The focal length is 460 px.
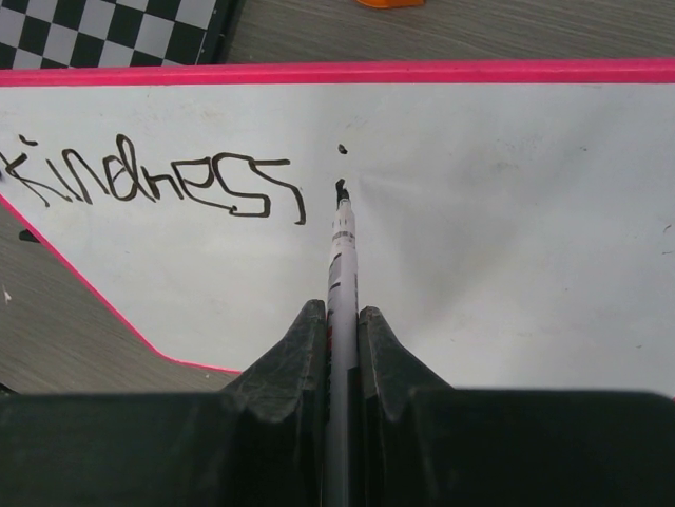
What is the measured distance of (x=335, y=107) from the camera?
6.78 inches

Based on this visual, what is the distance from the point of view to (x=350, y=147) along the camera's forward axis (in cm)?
18.6

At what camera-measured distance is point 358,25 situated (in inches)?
16.07

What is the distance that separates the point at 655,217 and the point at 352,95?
0.127 meters

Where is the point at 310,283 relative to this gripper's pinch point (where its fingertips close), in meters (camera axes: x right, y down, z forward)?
(-0.018, -0.002, 0.123)

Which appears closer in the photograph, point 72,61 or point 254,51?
point 254,51

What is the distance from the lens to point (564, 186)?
0.570ft

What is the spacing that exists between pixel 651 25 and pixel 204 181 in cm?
35.8

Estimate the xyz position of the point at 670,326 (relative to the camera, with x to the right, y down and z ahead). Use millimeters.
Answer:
(168, 37, 221)

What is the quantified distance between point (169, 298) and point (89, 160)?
129mm

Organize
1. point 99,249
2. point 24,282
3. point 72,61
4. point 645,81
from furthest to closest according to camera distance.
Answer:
point 24,282 → point 72,61 → point 99,249 → point 645,81

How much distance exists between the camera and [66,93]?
201 millimetres

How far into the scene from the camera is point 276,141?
19.3 cm

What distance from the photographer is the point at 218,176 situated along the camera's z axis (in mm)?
219

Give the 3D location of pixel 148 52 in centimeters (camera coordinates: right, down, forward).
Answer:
(-18.3, -19.4, 44.7)

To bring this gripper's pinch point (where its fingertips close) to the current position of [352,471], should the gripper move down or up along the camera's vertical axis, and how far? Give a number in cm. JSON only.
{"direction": "down", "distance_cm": 2.1}

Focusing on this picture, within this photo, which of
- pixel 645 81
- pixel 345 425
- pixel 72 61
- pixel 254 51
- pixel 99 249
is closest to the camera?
pixel 345 425

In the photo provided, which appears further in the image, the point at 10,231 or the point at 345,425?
the point at 10,231

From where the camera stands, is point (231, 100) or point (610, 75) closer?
point (610, 75)

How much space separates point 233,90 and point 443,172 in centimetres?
8.9

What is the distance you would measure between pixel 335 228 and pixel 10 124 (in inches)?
6.96

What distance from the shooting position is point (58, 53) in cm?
47.7

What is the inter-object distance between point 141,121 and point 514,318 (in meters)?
0.212

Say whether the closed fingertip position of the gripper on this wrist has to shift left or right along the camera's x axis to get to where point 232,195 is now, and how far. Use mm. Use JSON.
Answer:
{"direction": "left", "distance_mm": 54}

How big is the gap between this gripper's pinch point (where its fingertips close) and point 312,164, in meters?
0.077

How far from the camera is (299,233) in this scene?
0.238 m

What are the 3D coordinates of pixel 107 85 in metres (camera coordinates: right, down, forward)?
(-0.095, -0.070, 0.192)
